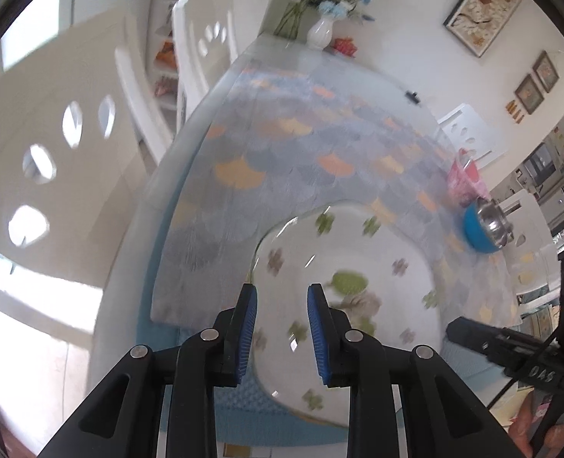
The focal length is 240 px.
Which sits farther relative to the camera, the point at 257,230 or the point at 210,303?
the point at 257,230

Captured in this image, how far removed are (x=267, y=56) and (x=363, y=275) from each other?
599 millimetres

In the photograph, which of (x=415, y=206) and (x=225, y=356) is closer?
(x=225, y=356)

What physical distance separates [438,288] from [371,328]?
16.2cm

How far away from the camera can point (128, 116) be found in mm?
257

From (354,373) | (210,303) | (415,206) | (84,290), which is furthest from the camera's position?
(415,206)

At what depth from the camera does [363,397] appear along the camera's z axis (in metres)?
0.049

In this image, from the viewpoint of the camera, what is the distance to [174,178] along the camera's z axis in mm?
229

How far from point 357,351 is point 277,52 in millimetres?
743

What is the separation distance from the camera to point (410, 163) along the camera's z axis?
16.34 inches

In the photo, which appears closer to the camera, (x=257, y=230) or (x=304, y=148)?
(x=257, y=230)

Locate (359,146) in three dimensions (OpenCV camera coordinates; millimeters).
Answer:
(132, -141, 371)

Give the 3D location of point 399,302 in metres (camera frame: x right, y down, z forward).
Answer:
(0.112, 0.069, 0.196)

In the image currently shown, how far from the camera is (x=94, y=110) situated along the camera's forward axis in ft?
0.622

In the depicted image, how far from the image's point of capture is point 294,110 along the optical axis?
1.211ft

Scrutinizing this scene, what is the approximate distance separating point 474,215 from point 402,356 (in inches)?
16.69

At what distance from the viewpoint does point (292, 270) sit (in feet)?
0.574

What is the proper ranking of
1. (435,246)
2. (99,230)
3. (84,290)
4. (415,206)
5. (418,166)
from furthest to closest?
(418,166) → (415,206) → (435,246) → (99,230) → (84,290)

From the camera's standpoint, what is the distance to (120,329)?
142mm

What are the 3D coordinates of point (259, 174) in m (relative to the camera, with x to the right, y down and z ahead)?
(-0.026, -0.063, 0.265)

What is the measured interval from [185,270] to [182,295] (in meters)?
0.022

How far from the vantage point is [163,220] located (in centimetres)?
20.3

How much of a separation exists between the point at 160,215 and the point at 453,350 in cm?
39.2
